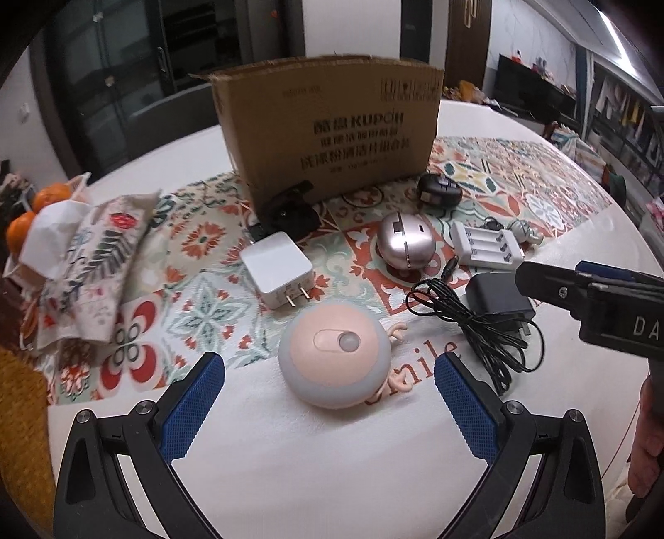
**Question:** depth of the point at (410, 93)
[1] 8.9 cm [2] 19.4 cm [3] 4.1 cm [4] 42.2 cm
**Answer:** [2]

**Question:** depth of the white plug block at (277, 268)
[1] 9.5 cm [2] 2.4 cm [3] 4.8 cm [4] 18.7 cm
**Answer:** [4]

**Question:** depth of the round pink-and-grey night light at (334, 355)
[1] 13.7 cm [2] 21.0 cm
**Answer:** [1]

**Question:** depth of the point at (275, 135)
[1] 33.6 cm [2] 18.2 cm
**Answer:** [2]

